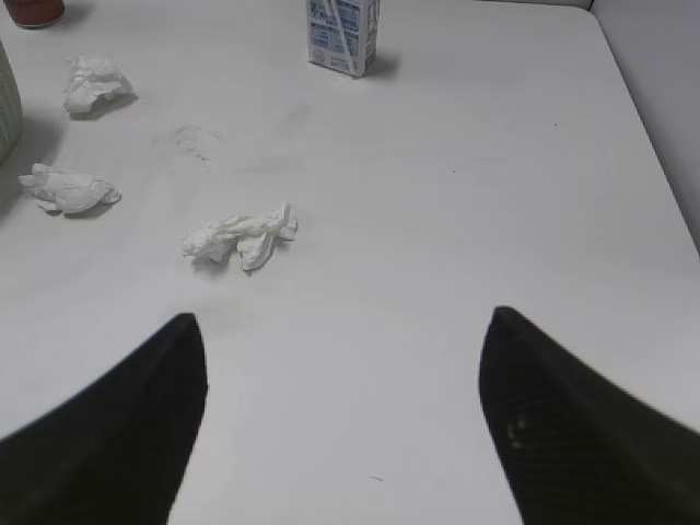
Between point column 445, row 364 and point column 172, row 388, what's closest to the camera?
point column 172, row 388
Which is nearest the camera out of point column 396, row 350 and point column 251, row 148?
point column 396, row 350
